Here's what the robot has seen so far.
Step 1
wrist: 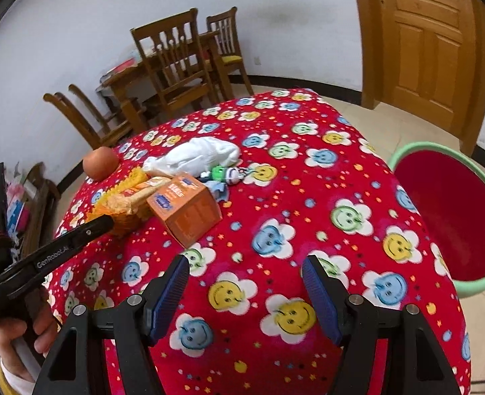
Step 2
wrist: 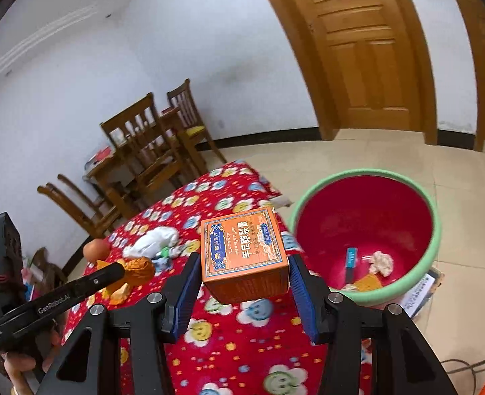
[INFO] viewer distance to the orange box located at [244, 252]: 10.7 cm
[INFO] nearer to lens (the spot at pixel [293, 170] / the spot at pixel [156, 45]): the spot at pixel [293, 170]
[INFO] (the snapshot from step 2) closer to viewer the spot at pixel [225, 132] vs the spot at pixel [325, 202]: the spot at pixel [325, 202]
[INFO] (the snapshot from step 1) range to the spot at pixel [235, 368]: 10.6 cm
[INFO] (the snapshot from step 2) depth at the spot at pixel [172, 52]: 177.6 cm
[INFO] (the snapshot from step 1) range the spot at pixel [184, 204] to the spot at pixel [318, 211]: 11.5 cm
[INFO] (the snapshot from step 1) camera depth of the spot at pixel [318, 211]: 17.6 cm
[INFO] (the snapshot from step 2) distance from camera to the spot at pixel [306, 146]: 164.1 cm
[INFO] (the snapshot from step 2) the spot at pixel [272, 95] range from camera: 160.9 cm
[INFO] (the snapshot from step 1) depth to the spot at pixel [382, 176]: 17.9 cm
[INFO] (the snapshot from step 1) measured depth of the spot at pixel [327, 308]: 7.0 cm
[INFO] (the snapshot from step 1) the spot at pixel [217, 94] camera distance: 138.0 cm
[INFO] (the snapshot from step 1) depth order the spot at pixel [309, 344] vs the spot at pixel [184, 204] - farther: the spot at pixel [184, 204]
